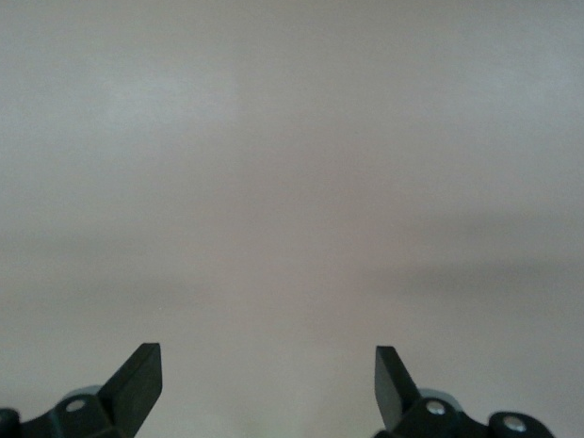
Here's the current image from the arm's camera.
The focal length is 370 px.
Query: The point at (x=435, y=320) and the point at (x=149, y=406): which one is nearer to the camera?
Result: the point at (x=149, y=406)
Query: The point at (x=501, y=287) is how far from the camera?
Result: 52.1 cm
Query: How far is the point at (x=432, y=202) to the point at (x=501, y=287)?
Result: 16.4 cm
